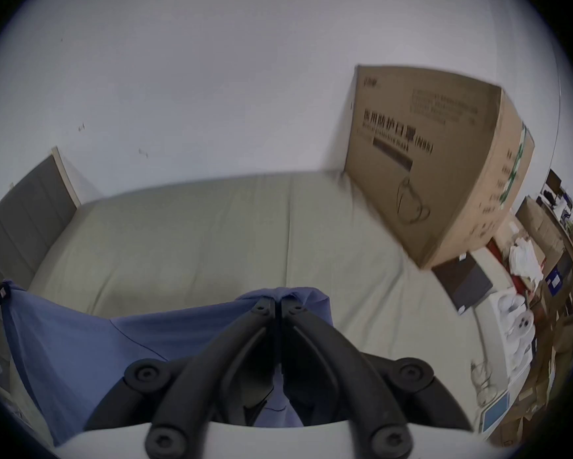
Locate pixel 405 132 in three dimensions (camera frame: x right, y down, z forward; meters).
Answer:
(0.355, -0.276, 0.429)

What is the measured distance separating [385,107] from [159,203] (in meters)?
0.89

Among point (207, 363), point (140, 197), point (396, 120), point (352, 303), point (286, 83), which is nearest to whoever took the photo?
point (207, 363)

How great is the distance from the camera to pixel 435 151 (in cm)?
34.4

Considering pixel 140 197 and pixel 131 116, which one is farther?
pixel 140 197

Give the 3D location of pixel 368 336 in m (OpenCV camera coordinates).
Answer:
(0.168, 0.216, 0.317)

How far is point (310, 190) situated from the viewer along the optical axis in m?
0.70

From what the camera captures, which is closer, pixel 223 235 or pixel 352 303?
pixel 352 303

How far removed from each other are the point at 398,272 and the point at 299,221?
320 millimetres

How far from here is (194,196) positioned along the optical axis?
646 millimetres

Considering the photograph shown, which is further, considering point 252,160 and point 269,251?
point 252,160

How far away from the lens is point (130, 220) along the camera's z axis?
0.53 m

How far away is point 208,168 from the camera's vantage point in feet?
2.43

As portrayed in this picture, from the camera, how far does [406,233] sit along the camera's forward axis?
1.630 ft

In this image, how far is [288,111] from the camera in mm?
645

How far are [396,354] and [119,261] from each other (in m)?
0.74

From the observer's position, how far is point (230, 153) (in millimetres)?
716

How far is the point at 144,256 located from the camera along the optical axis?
42.4 centimetres

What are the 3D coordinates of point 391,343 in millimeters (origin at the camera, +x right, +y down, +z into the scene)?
(218, 235, 302)

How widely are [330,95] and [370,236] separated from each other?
1.879 feet

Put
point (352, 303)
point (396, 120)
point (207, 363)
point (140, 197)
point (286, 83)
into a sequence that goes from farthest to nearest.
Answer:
point (140, 197)
point (286, 83)
point (396, 120)
point (352, 303)
point (207, 363)

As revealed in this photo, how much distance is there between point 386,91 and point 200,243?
0.75 meters

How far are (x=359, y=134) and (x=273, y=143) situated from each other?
0.37 meters
